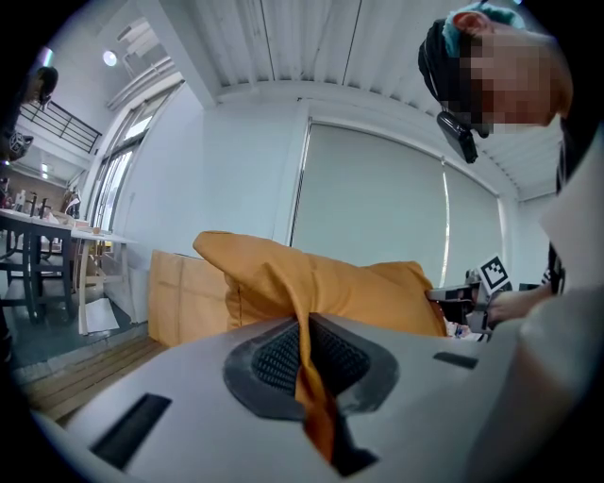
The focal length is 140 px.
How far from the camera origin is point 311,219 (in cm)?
118.8

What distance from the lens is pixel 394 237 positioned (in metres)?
1.176

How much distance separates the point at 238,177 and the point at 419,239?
174.0 centimetres

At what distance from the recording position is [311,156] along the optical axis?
1.237 m

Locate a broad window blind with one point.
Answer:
[377,188]

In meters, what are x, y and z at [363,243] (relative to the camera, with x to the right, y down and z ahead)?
(0.515, 0.018, 1.172)

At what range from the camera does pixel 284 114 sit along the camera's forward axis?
3.594 feet

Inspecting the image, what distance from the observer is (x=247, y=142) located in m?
1.072

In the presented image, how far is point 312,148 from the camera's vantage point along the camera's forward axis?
1244 millimetres

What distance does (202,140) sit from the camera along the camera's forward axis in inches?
42.97

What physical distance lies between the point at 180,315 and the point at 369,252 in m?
1.636

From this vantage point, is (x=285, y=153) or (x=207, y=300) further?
(x=285, y=153)

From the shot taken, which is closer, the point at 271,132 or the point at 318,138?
the point at 271,132

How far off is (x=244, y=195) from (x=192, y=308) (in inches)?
37.27

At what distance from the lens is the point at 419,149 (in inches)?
48.65

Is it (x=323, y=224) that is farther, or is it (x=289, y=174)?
(x=323, y=224)

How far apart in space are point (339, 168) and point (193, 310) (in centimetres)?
170.5

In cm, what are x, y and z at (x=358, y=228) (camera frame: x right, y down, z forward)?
(46.7, -11.2, 118.1)
